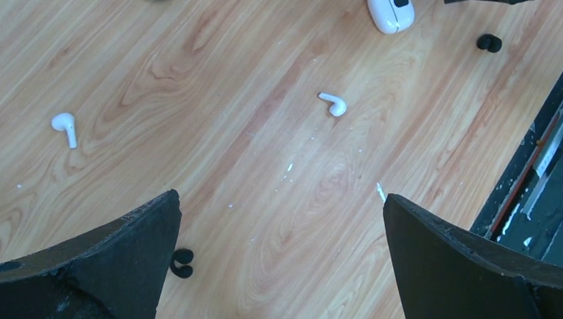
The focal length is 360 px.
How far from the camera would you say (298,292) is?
1.181 feet

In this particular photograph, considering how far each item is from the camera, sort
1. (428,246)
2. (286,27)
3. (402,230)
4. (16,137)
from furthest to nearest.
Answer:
1. (286,27)
2. (16,137)
3. (402,230)
4. (428,246)

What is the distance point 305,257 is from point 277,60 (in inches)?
7.99

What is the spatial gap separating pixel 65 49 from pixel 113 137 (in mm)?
90

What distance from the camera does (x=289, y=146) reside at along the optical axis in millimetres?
365

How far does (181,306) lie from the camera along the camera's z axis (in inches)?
13.20

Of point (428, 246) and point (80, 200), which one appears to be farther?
point (80, 200)

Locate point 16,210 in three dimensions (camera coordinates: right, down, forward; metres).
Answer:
(-0.229, 0.045, 0.310)

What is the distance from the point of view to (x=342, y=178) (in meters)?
0.376

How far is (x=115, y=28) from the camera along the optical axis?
0.335 metres

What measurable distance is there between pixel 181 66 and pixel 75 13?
0.104m

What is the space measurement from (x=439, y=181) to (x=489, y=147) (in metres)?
0.081

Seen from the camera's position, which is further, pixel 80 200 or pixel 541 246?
pixel 541 246

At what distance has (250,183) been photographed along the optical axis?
0.355m

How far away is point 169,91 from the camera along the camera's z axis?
34.2 cm

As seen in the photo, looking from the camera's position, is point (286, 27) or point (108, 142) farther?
point (286, 27)

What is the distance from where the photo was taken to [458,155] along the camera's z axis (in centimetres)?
40.7

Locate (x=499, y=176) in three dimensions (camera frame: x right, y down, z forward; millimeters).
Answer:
(258, 20, 418)

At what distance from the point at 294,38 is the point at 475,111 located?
22.9 centimetres

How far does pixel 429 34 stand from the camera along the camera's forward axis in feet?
1.336

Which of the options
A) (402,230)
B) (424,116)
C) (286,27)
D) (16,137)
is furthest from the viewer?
(424,116)

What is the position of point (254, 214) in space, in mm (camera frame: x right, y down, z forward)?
(-27, 54, 354)

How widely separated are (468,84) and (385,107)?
0.112 meters
